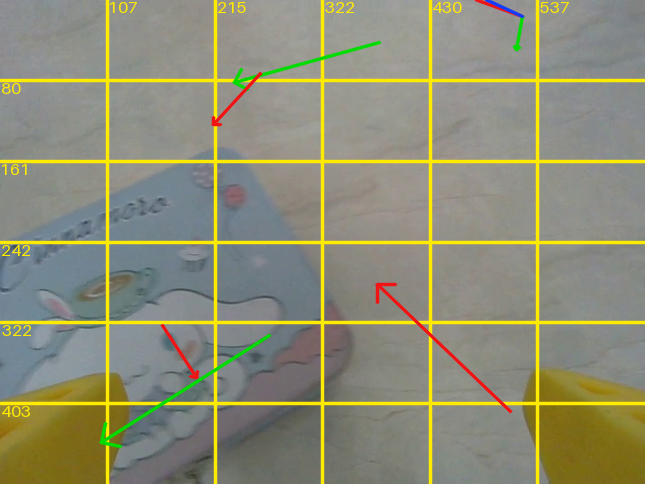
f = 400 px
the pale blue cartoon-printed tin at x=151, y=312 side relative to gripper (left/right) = left
